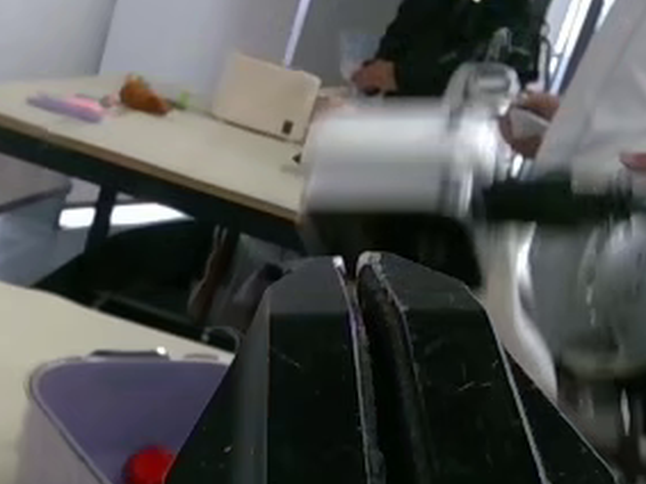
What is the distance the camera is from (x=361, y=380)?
0.07m

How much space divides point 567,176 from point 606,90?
0.87 meters

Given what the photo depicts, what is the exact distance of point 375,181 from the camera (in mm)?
189

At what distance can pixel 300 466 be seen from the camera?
61mm

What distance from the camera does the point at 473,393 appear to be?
0.07 m

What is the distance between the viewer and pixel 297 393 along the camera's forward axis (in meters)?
0.07

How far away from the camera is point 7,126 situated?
4.330 ft

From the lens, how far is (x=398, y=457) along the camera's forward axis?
66 mm

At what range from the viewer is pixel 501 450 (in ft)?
0.21

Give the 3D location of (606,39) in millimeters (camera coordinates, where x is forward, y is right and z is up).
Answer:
(1029, 319, 229)

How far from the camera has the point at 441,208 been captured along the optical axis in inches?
7.27

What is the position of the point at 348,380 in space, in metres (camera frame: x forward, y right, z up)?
(0.069, 0.002, -0.010)

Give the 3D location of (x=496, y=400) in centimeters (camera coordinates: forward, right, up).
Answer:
(6.8, 1.3, -1.2)
